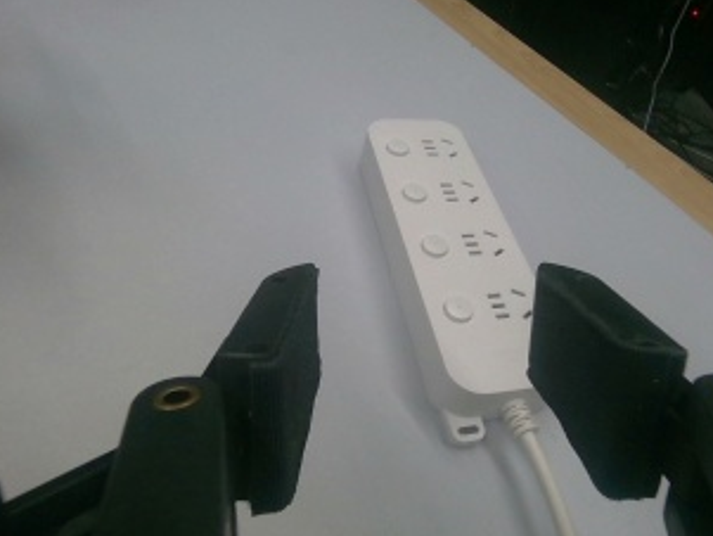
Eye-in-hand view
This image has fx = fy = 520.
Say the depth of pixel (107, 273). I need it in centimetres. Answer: 27.2
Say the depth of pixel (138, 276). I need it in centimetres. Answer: 27.4
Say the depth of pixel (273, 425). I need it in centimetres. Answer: 7.1
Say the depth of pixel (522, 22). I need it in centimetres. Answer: 148.7
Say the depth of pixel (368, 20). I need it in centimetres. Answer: 50.5
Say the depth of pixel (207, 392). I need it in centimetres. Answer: 6.8
